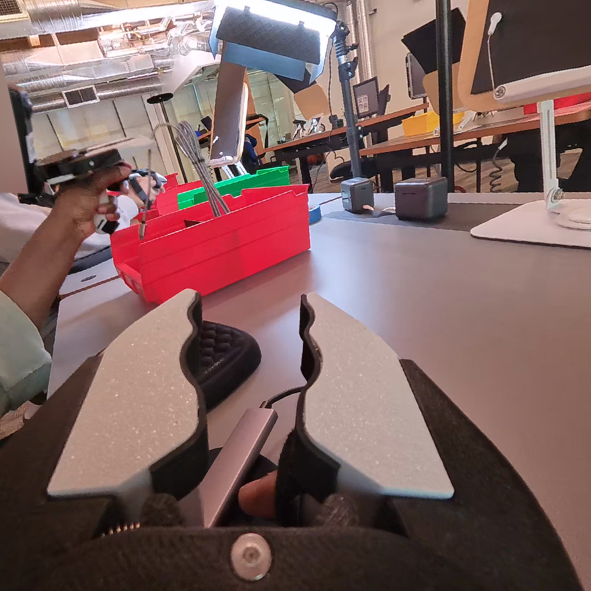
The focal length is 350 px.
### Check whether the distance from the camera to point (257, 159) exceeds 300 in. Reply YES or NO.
NO

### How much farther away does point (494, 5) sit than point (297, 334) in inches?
4.4

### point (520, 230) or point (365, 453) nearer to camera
point (365, 453)

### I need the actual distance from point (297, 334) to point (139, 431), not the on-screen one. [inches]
11.3

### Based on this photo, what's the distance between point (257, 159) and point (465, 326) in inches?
162.3

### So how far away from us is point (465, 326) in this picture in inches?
12.4

